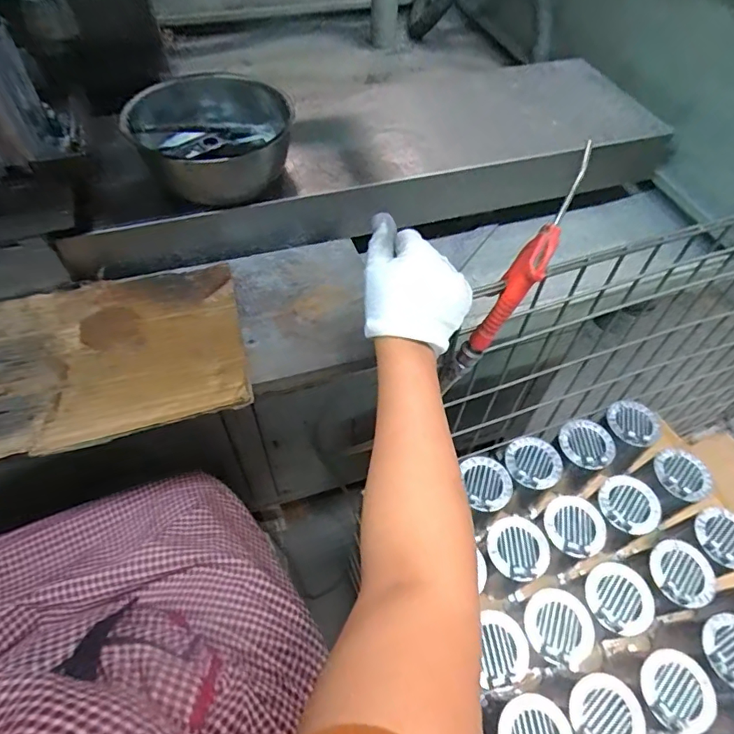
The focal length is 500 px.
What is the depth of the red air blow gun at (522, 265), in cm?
48.7
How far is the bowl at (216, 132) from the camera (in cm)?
62.8
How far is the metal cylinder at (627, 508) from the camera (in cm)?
79.1
